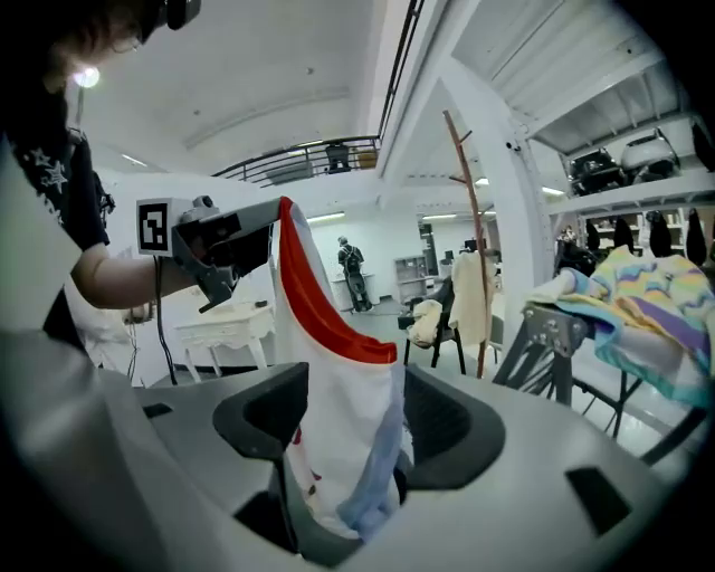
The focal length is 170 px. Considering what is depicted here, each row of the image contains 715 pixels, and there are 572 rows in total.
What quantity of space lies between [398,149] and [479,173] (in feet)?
7.61

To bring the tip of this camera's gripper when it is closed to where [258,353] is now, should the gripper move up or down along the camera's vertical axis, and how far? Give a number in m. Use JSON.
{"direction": "down", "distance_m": 0.562}

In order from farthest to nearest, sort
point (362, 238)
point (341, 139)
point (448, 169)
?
point (362, 238)
point (341, 139)
point (448, 169)

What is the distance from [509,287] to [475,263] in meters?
0.37

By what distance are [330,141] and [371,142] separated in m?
1.03

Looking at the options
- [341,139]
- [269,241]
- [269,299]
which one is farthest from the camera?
[341,139]

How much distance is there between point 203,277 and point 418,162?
3237 millimetres

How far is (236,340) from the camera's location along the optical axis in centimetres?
123.8

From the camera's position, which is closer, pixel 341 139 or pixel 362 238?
pixel 341 139

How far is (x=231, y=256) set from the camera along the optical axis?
19.5cm

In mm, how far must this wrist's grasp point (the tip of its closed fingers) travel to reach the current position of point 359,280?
3817

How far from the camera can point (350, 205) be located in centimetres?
481.0

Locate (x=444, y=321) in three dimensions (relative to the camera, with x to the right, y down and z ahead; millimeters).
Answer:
(590, 268, 1033)

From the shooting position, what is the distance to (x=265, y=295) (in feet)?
5.61

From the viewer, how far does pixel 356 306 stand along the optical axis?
4.10 metres

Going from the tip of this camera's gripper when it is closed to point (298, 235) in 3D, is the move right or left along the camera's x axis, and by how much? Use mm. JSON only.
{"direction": "left", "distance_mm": 53}

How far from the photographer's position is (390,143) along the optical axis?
2.21 meters

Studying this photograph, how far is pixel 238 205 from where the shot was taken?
162.7 cm

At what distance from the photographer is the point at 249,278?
1660 millimetres

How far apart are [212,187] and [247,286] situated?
1.37m

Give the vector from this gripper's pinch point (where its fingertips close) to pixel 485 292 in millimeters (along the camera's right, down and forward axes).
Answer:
(658, 3, 616)

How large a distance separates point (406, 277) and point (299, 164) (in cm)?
420.7

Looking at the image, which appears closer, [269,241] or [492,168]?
[269,241]

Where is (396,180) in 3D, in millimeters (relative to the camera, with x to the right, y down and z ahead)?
(808, -2003, 3020)

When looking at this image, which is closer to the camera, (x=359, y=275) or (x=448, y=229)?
(x=359, y=275)

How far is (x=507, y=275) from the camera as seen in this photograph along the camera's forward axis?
32.03 inches

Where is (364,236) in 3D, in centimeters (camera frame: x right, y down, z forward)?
(27.5, -132.3, 487.5)
